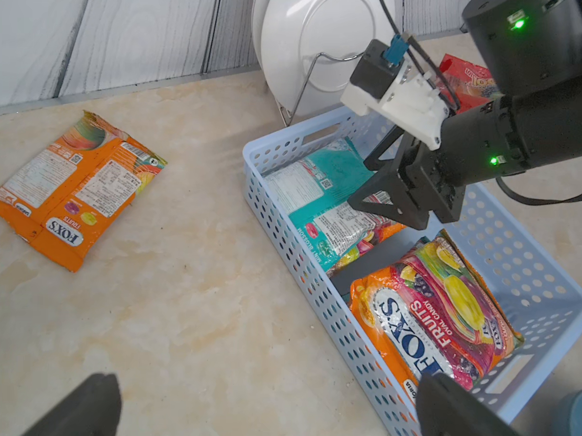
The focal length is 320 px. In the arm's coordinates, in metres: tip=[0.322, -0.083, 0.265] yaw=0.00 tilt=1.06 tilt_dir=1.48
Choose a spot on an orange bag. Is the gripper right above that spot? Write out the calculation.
Orange bag: pixel (73, 189)
Going straight down, the gripper lands at: (215, 412)
Gap right in the image ≈ -0.179 m
Gap up in the image ≈ 0.201 m
Image right, in the arm's axes = (cos(yaw), sin(yaw)) = (cos(0.00), sin(0.00)) = (1.000, 0.000)
Image up, in the arm's axes = (-sin(yaw), cos(yaw)) = (0.000, 1.000)
Move = gap right × image right + gap up × image up = -0.179 × (1.000, 0.000) + 0.201 × (0.000, 1.000) = (-0.179, 0.201) m
New position = tip + move = (0.322, -0.083) + (-0.179, 0.201) = (0.143, 0.118) m
Length of the move = √((-0.179)² + 0.201²) = 0.269 m
Lined up (within 0.02 m)? 0.269 ≥ 0.02, so no
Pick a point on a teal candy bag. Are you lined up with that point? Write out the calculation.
Teal candy bag: pixel (313, 185)
Going straight down, the gripper lands at: (215, 412)
Gap right in the image ≈ 0.100 m
Gap up in the image ≈ 0.218 m
Image right, in the arm's axes = (cos(yaw), sin(yaw)) = (cos(0.00), sin(0.00)) = (1.000, 0.000)
Image up, in the arm's axes = (-sin(yaw), cos(yaw)) = (0.000, 1.000)
Move = gap right × image right + gap up × image up = 0.100 × (1.000, 0.000) + 0.218 × (0.000, 1.000) = (0.100, 0.218) m
New position = tip + move = (0.322, -0.083) + (0.100, 0.218) = (0.422, 0.135) m
Length of the move = √(0.100² + 0.218²) = 0.240 m
Lined up (within 0.02 m)? 0.240 ≥ 0.02, so no
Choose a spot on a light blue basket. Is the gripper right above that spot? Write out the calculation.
Light blue basket: pixel (550, 309)
Going straight down, the gripper lands at: (215, 412)
Gap right in the image ≈ 0.371 m
Gap up in the image ≈ 0.094 m
Image right, in the arm's axes = (cos(yaw), sin(yaw)) = (cos(0.00), sin(0.00)) = (1.000, 0.000)
Image up, in the arm's axes = (-sin(yaw), cos(yaw)) = (0.000, 1.000)
Move = gap right × image right + gap up × image up = 0.371 × (1.000, 0.000) + 0.094 × (0.000, 1.000) = (0.371, 0.094) m
New position = tip + move = (0.322, -0.083) + (0.371, 0.094) = (0.693, 0.011) m
Length of the move = √(0.371² + 0.094²) = 0.383 m
Lined up (within 0.02 m)? 0.383 ≥ 0.02, so no
